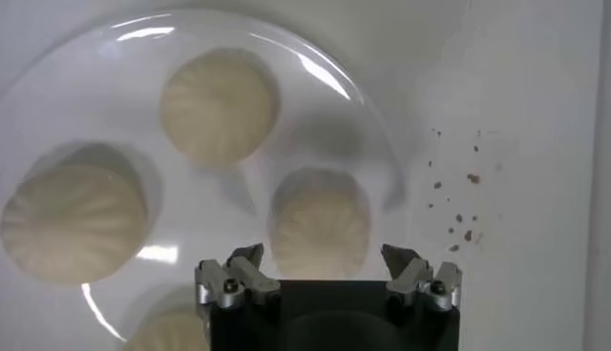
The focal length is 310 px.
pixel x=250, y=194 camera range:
24.7 centimeters.
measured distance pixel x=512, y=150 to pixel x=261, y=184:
24.0 centimeters.
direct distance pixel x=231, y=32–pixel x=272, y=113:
6.5 centimeters.
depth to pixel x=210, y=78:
23.1 centimeters.
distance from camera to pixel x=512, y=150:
29.8 centimeters.
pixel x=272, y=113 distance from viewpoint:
24.6 centimeters.
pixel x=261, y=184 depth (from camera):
24.8 centimeters.
